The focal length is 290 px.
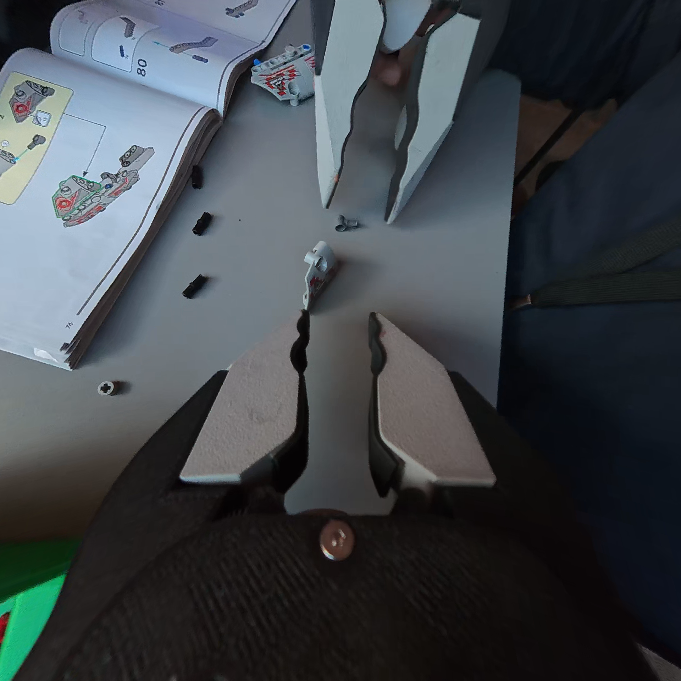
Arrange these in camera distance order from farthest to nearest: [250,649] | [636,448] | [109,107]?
[109,107] > [636,448] > [250,649]

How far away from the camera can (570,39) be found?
24.7 cm

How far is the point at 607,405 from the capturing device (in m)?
0.15

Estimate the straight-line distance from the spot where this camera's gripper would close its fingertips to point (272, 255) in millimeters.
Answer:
70

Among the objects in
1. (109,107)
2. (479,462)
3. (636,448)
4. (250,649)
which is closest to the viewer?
(250,649)

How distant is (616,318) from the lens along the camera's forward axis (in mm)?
159

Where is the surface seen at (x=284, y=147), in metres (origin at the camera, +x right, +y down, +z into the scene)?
(-0.042, -0.145, 0.215)

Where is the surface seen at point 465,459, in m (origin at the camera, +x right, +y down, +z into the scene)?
(0.029, 0.028, 0.067)

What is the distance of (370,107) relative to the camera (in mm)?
239

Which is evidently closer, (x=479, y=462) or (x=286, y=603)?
(x=286, y=603)

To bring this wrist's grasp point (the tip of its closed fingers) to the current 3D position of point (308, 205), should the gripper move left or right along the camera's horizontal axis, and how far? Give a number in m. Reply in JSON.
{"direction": "left", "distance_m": 0.023}

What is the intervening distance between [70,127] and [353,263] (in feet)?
0.65

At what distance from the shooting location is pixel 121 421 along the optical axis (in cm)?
14.8

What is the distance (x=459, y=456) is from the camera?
68 mm

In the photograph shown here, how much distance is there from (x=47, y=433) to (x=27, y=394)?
0.078ft

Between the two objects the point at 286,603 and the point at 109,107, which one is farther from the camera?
the point at 109,107

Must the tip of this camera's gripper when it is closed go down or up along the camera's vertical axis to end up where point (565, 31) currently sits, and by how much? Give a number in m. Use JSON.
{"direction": "up", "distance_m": 0.247}

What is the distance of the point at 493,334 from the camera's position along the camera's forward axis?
0.19 m

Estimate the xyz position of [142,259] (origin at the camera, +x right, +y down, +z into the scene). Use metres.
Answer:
(-0.122, -0.050, 0.176)

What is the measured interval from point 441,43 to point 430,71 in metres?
0.01

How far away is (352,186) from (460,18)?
9.8 centimetres

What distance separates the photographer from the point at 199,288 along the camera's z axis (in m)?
0.17

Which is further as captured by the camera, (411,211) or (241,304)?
(411,211)

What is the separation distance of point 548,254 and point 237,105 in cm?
26.2

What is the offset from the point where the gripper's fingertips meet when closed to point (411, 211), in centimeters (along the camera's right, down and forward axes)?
(5.4, -8.1, 6.1)

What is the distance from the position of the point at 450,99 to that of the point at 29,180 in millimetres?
254

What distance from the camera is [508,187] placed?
0.23 meters
